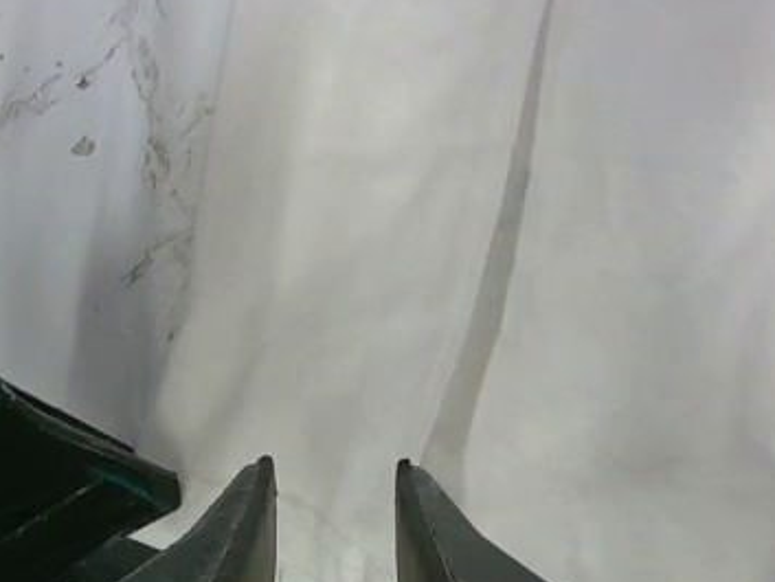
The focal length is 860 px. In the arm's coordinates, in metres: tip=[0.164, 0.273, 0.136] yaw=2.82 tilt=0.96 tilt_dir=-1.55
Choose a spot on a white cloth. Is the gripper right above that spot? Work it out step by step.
White cloth: at (760, 23)
Where the gripper would land: (513, 440)
Error right in the image ≈ 0.069 m
Error up in the image ≈ 0.115 m
Image right, in the arm's axes = (cos(yaw), sin(yaw)) = (cos(2.82), sin(2.82)) = (-0.949, 0.316)
Image up, in the arm's axes = (-sin(yaw), cos(yaw)) = (-0.316, -0.949)
Move = error right * image right + error up * image up = 0.069 * (-0.949, 0.316) + 0.115 * (-0.316, -0.949) = (-0.102, -0.087) m
Goal = tip + move = (0.164, 0.273) + (-0.102, -0.087) = (0.062, 0.186) m
Length of the move = sqrt((-0.102)^2 + (-0.087)^2) = 0.134 m
Lined up (within 0.02 m)? 0.134 >= 0.02, so no
